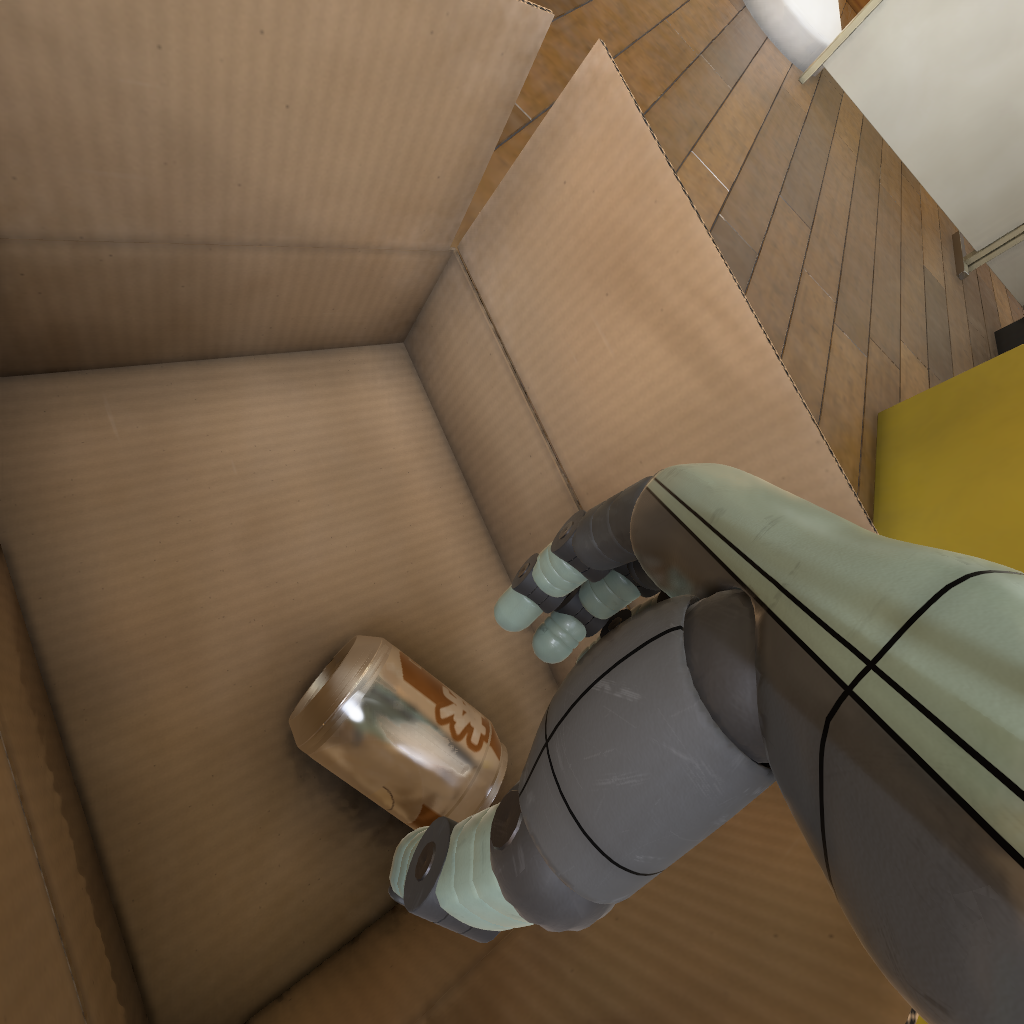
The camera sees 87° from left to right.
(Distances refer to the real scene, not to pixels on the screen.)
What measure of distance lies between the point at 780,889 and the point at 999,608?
185 millimetres

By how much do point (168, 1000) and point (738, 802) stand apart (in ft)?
0.953

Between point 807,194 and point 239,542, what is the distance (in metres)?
1.235

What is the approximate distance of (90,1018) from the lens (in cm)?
15.8

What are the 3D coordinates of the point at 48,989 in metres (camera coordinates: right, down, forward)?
(-0.120, 0.123, 0.139)

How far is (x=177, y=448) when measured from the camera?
1.034 feet

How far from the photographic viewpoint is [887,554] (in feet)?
0.245

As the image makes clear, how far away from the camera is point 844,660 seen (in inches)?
2.66

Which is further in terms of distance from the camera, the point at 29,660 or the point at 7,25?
the point at 29,660

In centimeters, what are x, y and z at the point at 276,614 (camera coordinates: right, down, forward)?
(-13.6, 5.9, 31.0)

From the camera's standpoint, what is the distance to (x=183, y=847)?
0.254 m

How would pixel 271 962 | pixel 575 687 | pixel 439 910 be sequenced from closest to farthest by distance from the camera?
pixel 575 687 < pixel 439 910 < pixel 271 962

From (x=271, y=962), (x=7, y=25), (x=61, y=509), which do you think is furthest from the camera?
(x=61, y=509)

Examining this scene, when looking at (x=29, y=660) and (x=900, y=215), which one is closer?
(x=29, y=660)

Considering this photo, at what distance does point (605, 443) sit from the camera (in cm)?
29.6

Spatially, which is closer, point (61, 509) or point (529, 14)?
point (529, 14)

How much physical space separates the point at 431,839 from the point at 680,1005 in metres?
0.101

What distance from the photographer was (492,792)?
27.5cm

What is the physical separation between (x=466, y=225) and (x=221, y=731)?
472 millimetres

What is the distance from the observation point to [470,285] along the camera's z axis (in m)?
0.344

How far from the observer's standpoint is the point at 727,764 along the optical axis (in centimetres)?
8.3

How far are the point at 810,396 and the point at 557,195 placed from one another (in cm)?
62.0

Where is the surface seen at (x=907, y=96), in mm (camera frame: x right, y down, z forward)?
(941, -989, 1276)
